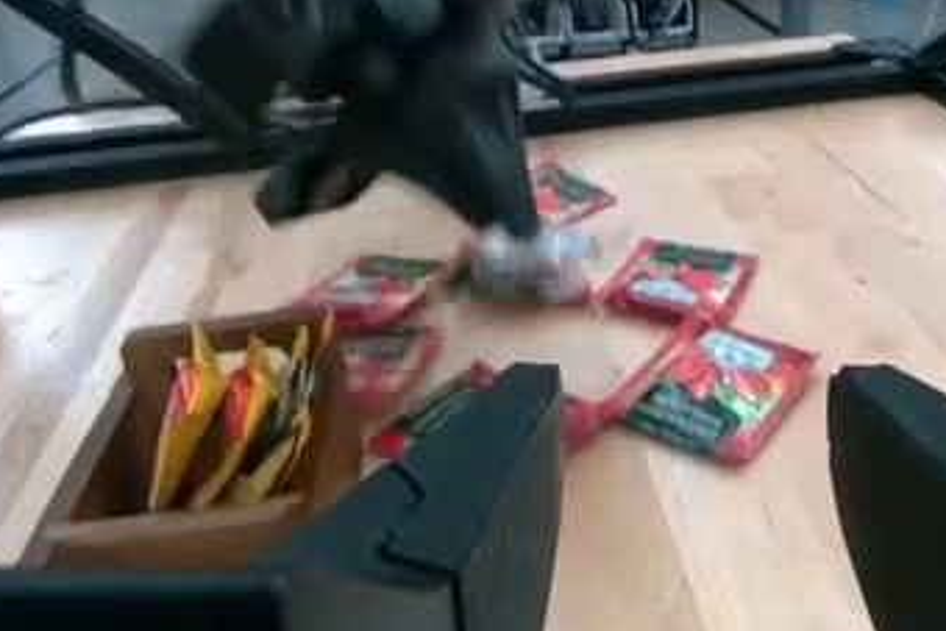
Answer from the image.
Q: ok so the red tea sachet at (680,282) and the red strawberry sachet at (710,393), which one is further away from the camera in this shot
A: the red tea sachet
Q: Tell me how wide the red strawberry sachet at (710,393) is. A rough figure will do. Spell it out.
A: six centimetres
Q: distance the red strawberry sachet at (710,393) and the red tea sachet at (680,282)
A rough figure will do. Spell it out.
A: nine centimetres
